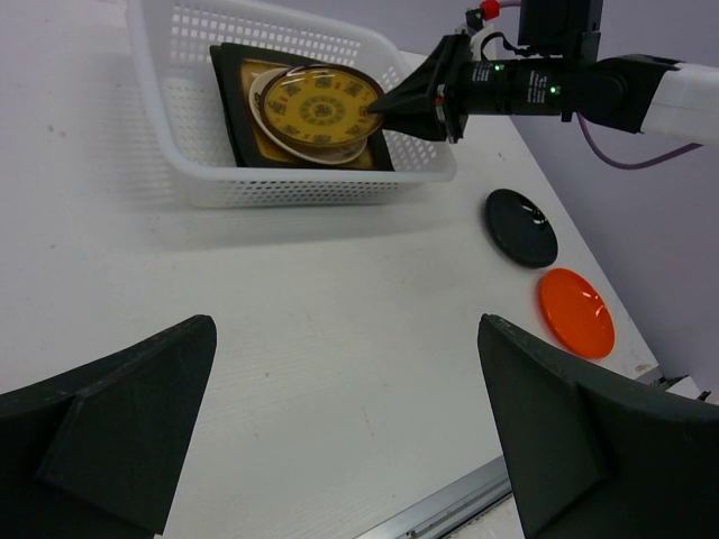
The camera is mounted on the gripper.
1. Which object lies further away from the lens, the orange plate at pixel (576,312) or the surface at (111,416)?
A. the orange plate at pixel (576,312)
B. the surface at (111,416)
A
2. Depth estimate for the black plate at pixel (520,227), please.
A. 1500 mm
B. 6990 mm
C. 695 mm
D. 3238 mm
C
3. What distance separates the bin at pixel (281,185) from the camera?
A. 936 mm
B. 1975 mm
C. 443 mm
C
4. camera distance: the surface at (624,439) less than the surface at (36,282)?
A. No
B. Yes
B
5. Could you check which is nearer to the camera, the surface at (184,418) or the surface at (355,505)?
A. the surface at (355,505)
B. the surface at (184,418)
B
